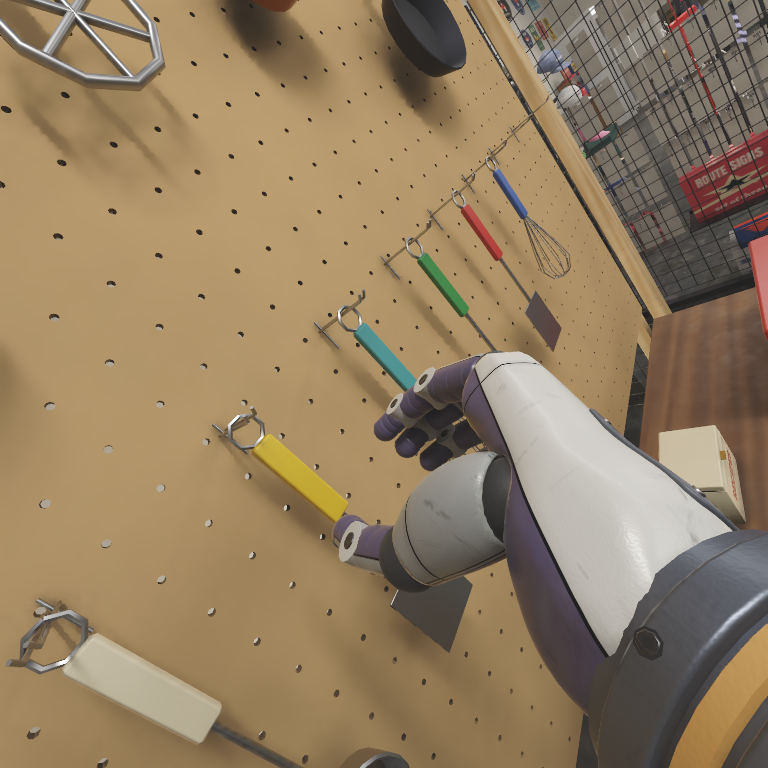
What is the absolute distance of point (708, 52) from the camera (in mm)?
1545

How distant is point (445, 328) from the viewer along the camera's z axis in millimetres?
562

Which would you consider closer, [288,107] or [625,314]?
[288,107]

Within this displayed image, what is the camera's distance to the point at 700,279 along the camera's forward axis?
235.1 cm

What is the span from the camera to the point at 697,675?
47 mm

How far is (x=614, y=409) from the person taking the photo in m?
0.857

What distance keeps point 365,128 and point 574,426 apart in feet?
2.039

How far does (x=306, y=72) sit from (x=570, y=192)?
2.654ft

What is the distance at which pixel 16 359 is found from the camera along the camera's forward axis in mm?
267

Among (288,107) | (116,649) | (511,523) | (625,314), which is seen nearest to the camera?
(511,523)

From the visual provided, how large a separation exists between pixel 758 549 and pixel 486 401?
0.069m

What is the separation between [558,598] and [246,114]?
1.814ft

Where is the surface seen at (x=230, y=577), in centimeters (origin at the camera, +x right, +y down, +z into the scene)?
(-13.4, 16.8, 31.6)

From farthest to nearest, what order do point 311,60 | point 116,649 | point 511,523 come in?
point 311,60
point 116,649
point 511,523

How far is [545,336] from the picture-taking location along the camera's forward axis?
626 millimetres

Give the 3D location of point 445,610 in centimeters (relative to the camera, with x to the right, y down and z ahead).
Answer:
(6.3, 23.3, 37.3)

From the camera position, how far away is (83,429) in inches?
11.04

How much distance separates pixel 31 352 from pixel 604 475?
1.216 feet

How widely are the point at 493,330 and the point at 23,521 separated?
61.6cm

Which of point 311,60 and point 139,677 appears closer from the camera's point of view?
point 139,677

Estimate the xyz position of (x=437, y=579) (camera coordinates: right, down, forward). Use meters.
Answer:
(0.016, 0.058, 0.108)

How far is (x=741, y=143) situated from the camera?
1.761 meters

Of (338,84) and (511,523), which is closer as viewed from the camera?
(511,523)
